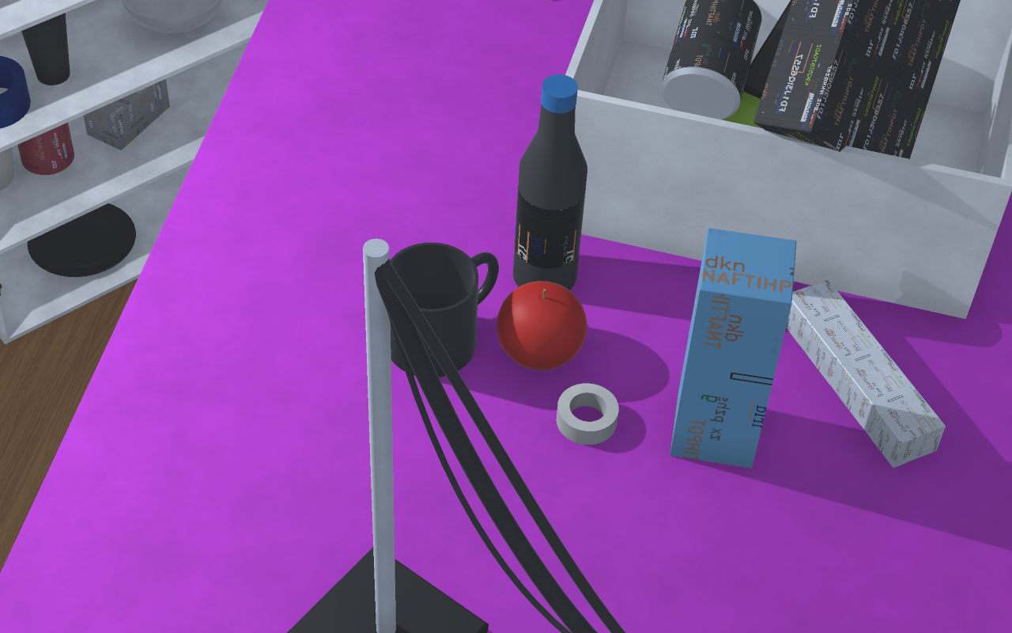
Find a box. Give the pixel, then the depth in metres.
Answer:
(863, 374), 1.499 metres

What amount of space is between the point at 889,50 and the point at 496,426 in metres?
0.48

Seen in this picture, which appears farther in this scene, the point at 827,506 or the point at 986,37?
the point at 986,37

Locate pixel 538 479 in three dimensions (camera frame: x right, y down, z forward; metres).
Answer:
(0.028, 0.137, 1.457)

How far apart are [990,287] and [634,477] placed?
417 mm

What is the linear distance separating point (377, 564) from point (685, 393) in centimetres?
31.0

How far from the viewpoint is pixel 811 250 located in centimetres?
158.5

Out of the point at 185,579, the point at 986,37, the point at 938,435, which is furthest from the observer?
the point at 986,37

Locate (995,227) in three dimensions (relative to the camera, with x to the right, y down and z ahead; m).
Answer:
(0.428, -0.078, 1.507)

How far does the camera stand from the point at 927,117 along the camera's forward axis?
5.828ft

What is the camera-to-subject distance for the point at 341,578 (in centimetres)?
138.4

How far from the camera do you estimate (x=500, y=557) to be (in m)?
1.15

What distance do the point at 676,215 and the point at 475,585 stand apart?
0.42 meters

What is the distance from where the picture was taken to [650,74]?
180.5 cm

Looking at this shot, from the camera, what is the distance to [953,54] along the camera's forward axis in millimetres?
1742

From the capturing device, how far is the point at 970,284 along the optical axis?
1563 millimetres

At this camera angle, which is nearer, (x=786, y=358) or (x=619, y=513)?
(x=619, y=513)

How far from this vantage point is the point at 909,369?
155.3 cm
